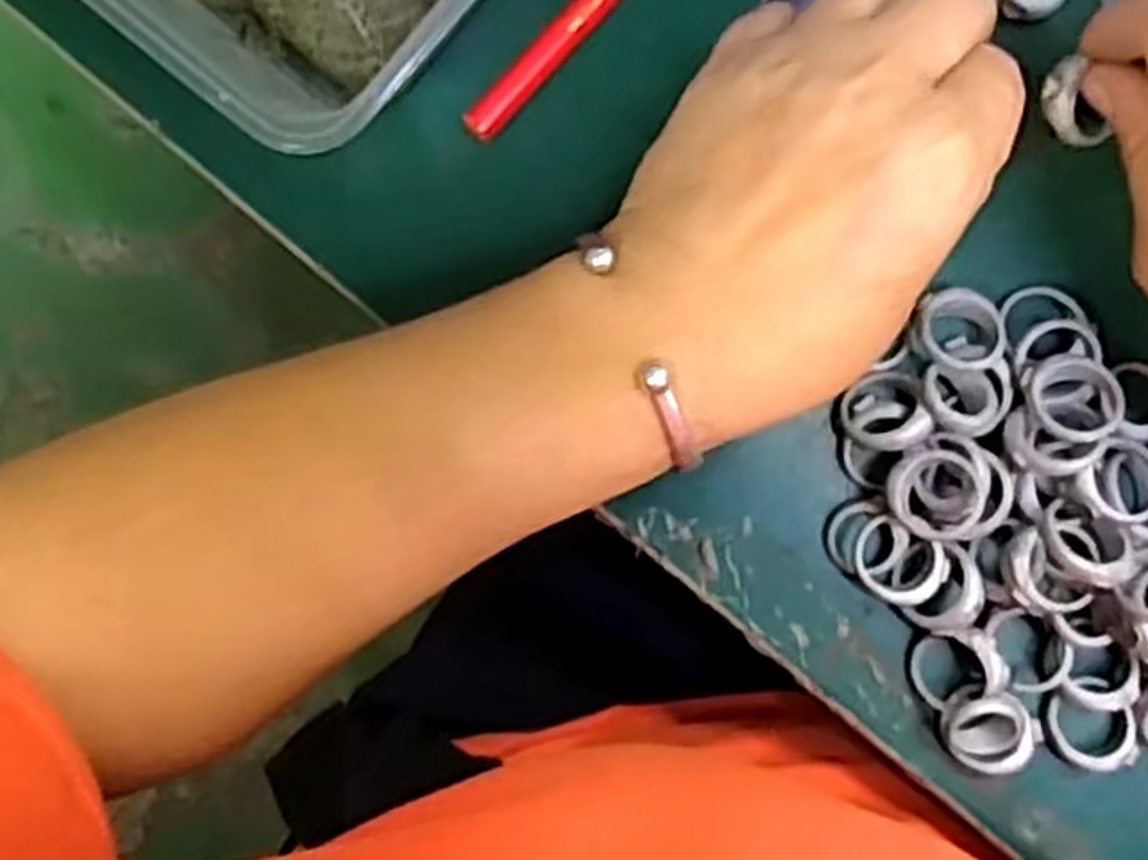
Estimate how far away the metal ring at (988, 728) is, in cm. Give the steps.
Edge pixels: (939, 733), (1036, 733)
Actual size: about 2.6 cm
Size in the image = 1036 - 939 = 97 px
Focal length: about 1120 px
Depth = focal length * actual size / size in the image = 1120 * 2.6 / 97 = 30.0 cm
